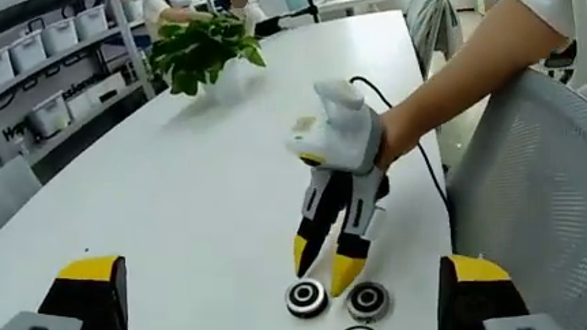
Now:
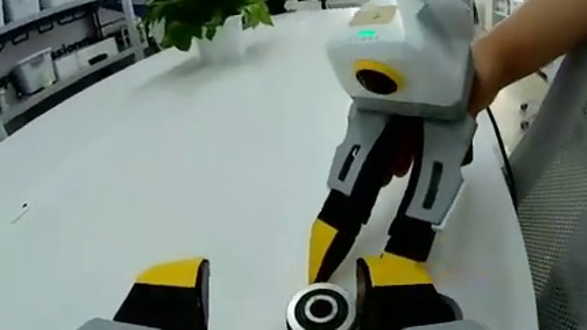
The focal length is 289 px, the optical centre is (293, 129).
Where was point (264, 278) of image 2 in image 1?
[272, 278]
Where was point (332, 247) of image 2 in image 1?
[305, 252]
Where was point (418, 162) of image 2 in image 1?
[350, 199]
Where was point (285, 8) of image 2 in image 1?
[279, 26]
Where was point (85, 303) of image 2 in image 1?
[156, 310]
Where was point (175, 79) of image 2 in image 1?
[186, 121]
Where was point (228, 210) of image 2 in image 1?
[246, 236]
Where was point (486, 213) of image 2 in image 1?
[425, 224]
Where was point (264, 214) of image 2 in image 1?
[270, 236]
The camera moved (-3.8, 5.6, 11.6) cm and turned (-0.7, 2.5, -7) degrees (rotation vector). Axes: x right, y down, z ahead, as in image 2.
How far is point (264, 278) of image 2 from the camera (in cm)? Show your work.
Same point in image 1: (272, 278)
Lens distortion: too large to triangulate
Depth ≈ 18.9 cm
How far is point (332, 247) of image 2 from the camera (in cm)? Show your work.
Same point in image 1: (305, 252)
Lens distortion: too large to triangulate
Depth ≈ 17.3 cm
